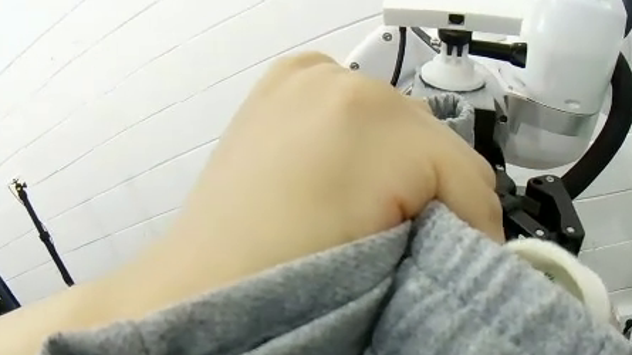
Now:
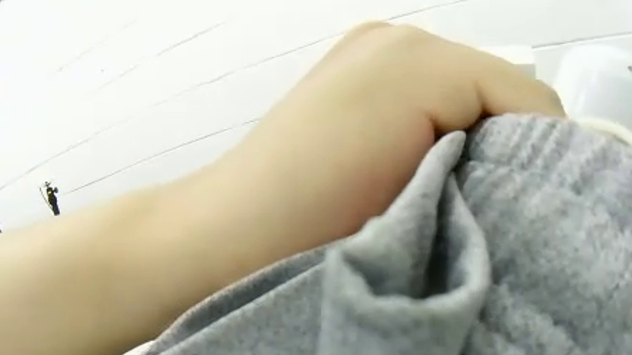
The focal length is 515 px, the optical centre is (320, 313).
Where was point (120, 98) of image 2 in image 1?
[75, 83]
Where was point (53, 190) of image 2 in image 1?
[22, 186]
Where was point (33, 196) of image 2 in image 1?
[2, 196]
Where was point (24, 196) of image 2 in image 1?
out of view
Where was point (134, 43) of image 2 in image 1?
[82, 26]
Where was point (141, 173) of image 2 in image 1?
[107, 154]
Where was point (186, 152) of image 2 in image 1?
[150, 127]
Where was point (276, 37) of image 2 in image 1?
[224, 0]
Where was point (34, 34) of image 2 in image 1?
out of view
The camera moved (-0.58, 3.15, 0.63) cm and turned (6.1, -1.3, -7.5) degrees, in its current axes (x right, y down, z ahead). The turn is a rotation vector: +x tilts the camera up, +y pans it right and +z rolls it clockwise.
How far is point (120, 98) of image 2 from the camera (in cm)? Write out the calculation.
Same point in image 1: (75, 83)
Lens distortion: too large to triangulate
Depth: about 191.3 cm
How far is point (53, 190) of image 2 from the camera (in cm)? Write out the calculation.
Same point in image 1: (22, 186)
Lens distortion: too large to triangulate
Depth: about 179.5 cm
